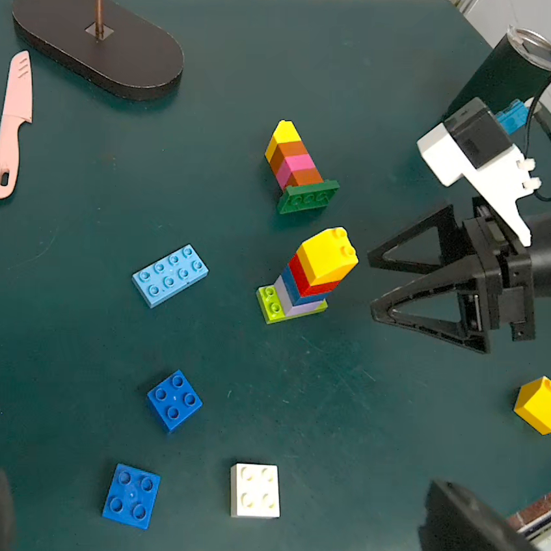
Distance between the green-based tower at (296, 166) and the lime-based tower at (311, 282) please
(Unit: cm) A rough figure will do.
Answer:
15 cm
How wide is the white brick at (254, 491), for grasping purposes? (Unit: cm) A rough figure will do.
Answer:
4 cm
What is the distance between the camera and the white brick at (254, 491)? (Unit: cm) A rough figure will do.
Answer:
32 cm
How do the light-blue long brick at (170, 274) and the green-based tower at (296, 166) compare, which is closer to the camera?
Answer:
The light-blue long brick
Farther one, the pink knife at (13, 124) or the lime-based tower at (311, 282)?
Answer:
The pink knife
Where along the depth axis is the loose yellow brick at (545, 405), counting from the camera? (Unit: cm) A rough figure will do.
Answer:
40 cm
